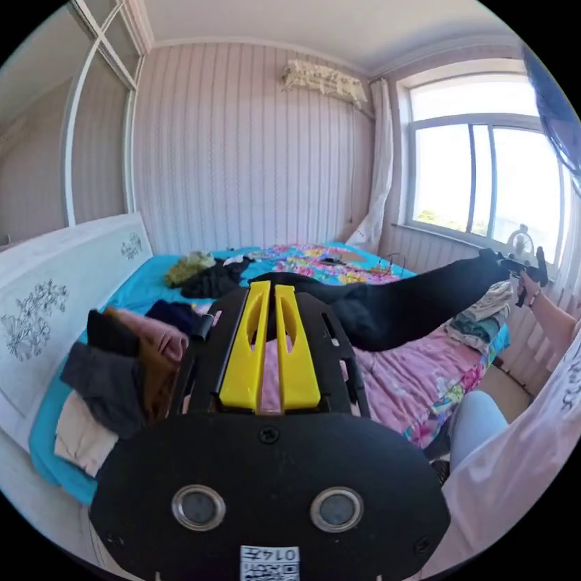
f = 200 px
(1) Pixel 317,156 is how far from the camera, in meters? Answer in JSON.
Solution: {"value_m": 1.877}
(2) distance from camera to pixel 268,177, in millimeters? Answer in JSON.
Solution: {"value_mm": 1838}
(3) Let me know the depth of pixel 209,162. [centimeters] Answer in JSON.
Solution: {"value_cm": 156.1}
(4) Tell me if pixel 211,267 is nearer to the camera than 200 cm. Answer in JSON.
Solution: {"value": true}
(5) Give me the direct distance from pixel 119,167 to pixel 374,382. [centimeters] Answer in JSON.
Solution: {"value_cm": 245.8}
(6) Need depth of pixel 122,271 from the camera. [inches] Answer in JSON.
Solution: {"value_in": 43.4}
